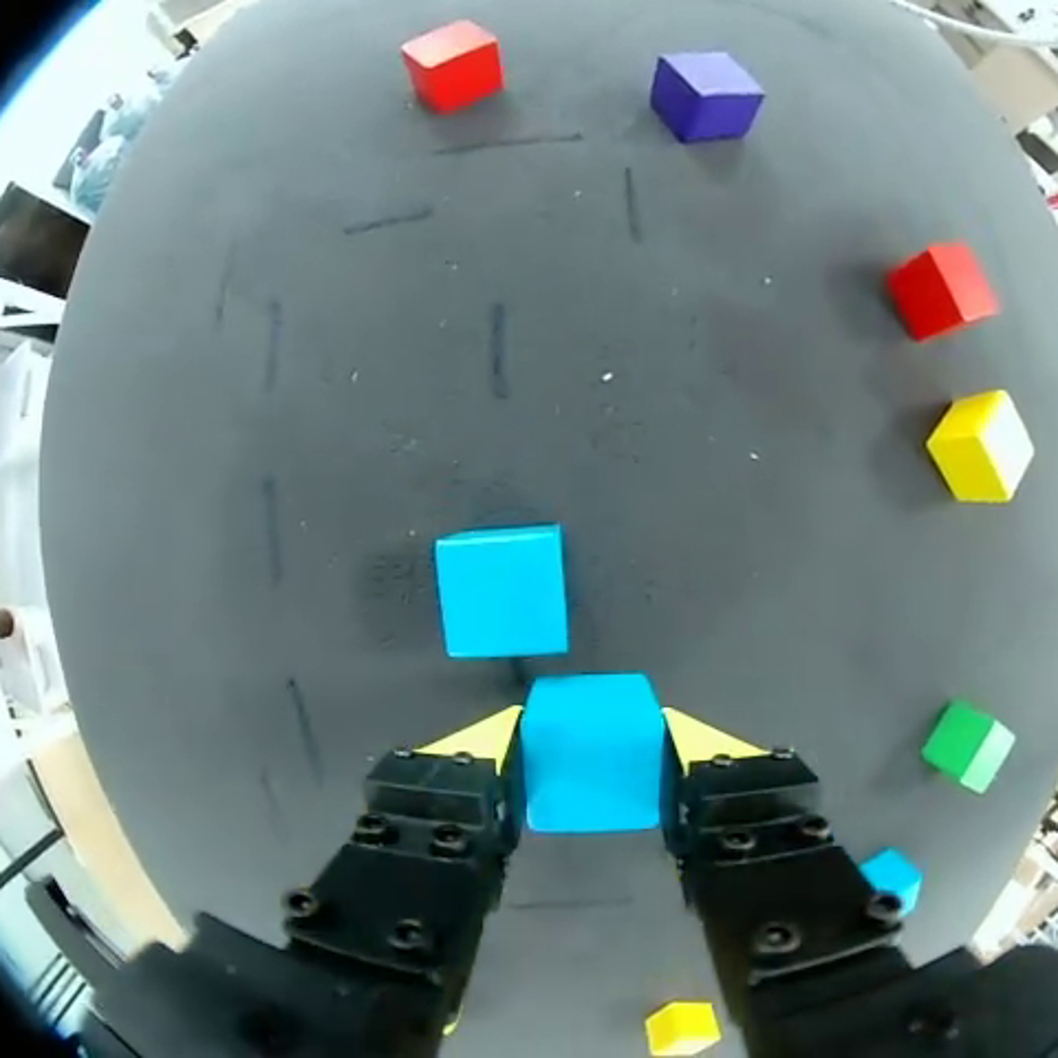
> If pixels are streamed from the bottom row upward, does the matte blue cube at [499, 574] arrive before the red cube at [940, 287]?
yes
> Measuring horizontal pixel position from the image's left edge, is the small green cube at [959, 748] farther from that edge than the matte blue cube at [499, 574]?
yes
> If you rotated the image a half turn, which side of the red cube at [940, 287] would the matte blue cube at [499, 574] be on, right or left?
right
